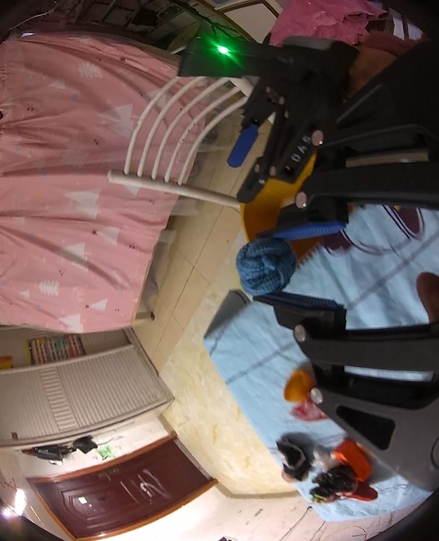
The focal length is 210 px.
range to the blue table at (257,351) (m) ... 0.27
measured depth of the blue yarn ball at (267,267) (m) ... 0.10
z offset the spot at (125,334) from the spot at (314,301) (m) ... 2.15
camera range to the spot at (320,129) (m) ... 0.06
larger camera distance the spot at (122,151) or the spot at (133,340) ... spot at (133,340)
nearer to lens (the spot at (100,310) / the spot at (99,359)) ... spot at (100,310)
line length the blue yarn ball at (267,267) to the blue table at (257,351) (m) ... 0.20
